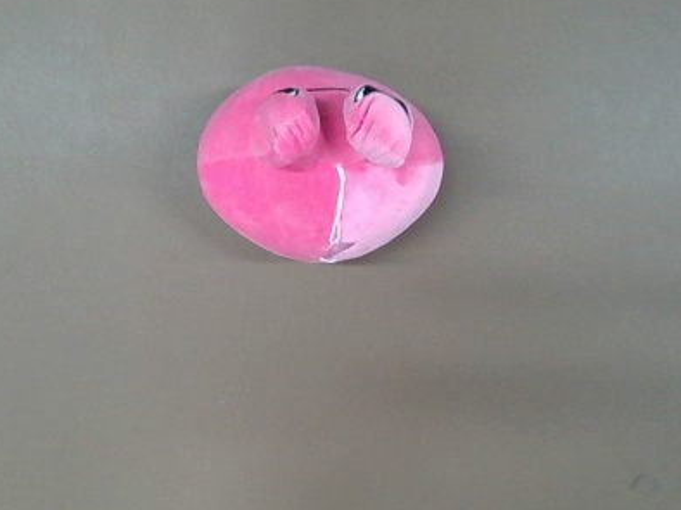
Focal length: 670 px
Find the real distance, not the image one, between pixel 180,241 and pixel 528,206. (Unit: cm) A rough figure will do. Return JSON.
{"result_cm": 32}

Let me know the depth of pixel 173,49. (Unit: cm) A rough figure will do. Return JSON.
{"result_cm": 60}

What's the depth to pixel 450,287 in cm? A rough figure will do. Return JSON.
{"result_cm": 63}

how far pixel 633,450 from pixel 173,49
(Unit: cm) A rough figure will do. Return JSON.
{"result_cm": 57}

How far does the camera sit from pixel 413,135 in cm? A rough figure will do. Return JSON.
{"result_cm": 49}

i need the depth for pixel 528,206
(Unit: cm) A rough figure will do. Return JSON.
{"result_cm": 62}

depth of pixel 180,241
(Unit: cm) A rough figure will do. Return JSON.
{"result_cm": 61}

Tell me the distance from the camera to pixel 633,450. (Unit: cm) A rough figure will do. Return JSON.
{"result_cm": 65}

